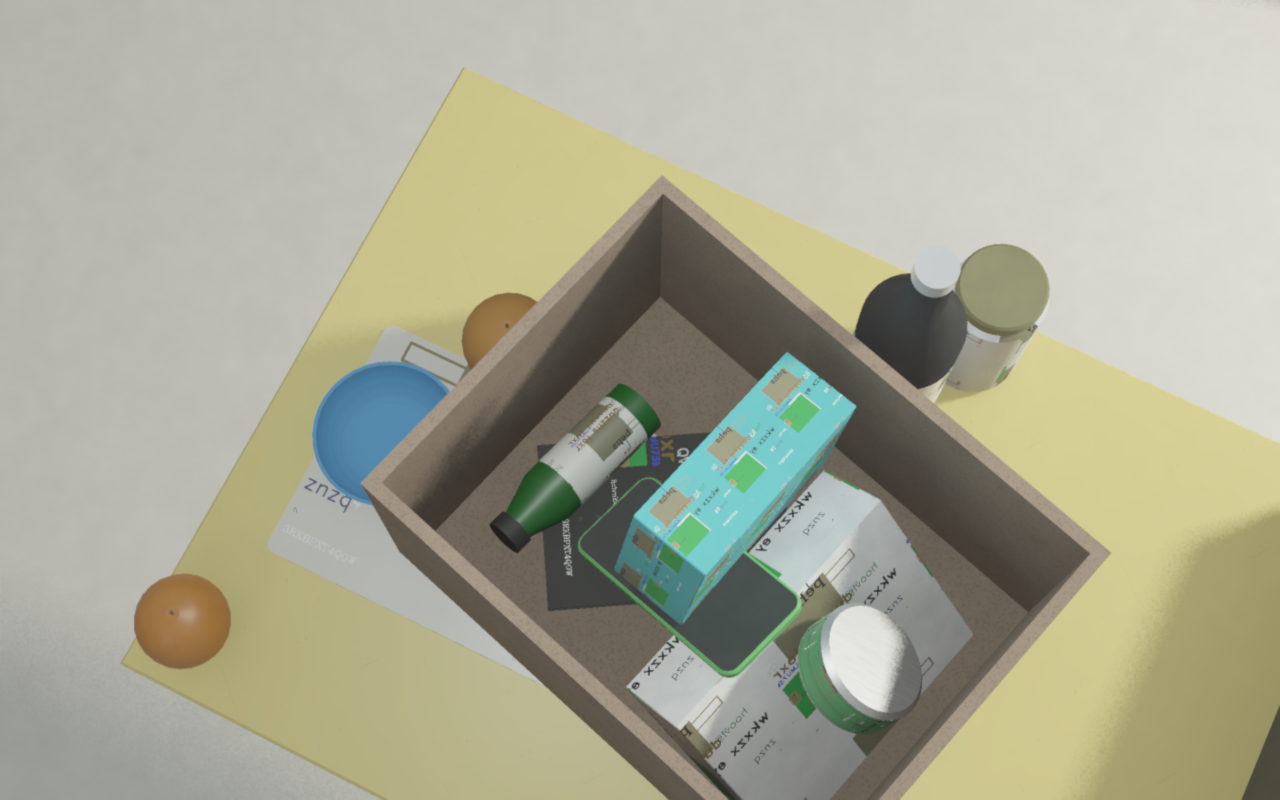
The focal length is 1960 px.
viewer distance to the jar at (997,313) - 5ft
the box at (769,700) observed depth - 4ft
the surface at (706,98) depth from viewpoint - 8ft
